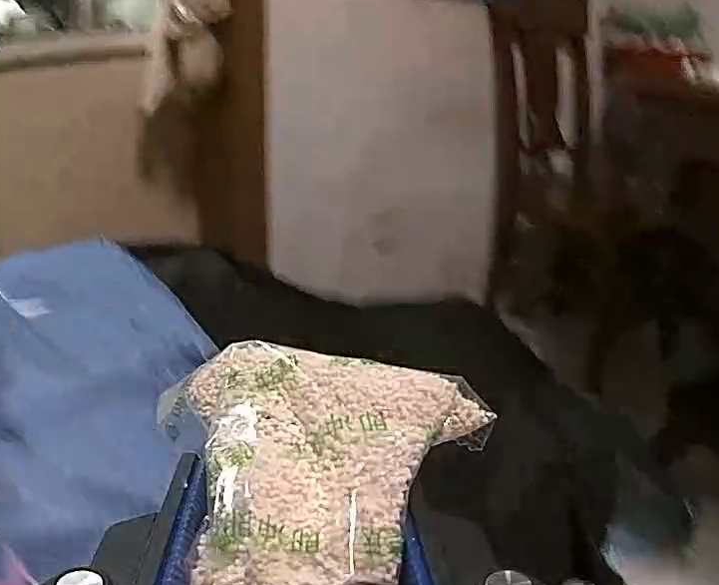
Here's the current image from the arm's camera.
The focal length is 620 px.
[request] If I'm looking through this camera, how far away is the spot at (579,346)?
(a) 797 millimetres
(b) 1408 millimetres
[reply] (b)
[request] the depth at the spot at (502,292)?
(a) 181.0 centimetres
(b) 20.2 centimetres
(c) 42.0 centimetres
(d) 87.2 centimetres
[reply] (a)
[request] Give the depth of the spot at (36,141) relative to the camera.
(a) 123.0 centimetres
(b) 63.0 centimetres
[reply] (a)
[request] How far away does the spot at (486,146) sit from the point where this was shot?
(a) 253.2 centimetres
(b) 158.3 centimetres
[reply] (b)
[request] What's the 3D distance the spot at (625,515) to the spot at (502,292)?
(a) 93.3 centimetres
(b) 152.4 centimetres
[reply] (a)
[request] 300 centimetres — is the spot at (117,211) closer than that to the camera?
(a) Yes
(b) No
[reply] (a)
